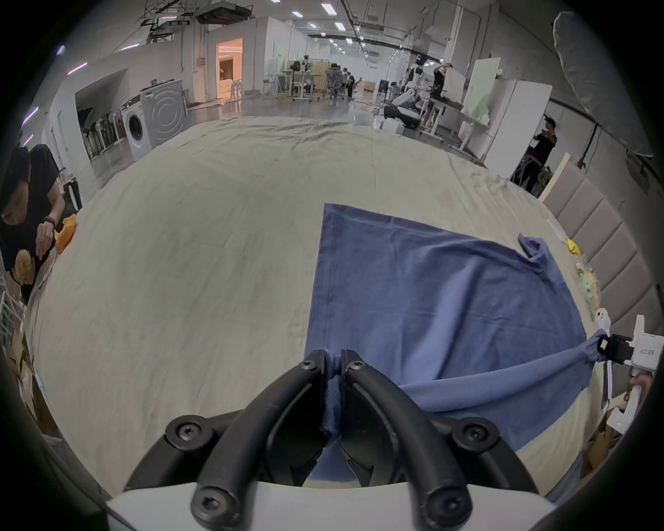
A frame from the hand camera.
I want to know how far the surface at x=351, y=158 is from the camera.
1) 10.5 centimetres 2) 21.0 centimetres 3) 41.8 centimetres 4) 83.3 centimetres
3) 41.8 centimetres
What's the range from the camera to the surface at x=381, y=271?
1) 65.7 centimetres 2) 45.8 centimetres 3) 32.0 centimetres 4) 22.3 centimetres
4) 22.3 centimetres
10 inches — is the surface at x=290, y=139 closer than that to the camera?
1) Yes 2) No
2) No
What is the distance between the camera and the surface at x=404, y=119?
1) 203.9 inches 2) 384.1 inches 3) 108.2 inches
3) 108.2 inches
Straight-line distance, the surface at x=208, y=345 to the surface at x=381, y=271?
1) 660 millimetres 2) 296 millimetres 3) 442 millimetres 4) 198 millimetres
4) 198 millimetres
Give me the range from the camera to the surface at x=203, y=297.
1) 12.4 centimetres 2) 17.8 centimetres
2) 17.8 centimetres
